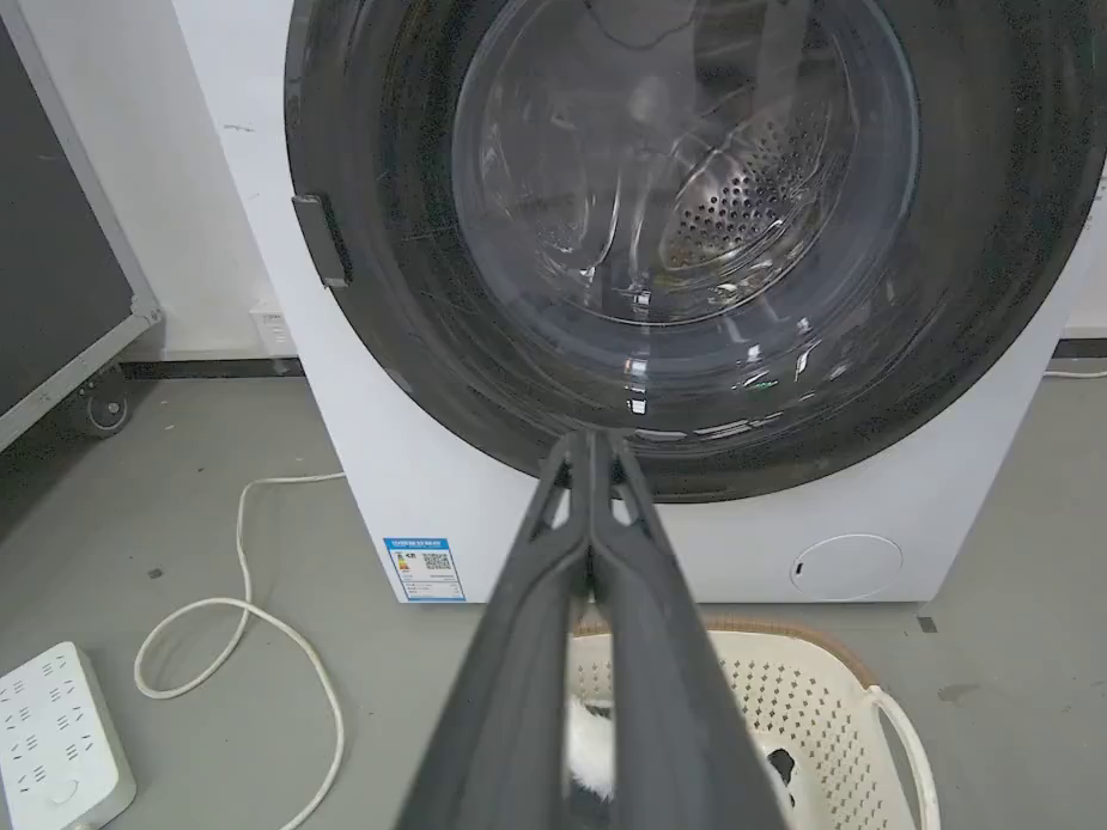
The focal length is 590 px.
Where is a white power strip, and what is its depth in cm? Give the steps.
Location: (66, 775)
Edges: (1, 776), (115, 733)
Size in pixels = √((115 − 1)² + (776 − 733)²) = 122 px
True size ≈ 11.3 cm
Depth = focal length × true size / size in pixels = 590 × 11.3 / 122 = 54.6 cm
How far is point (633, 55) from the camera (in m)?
0.370
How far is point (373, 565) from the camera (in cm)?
76.2
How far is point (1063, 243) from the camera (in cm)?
35.0
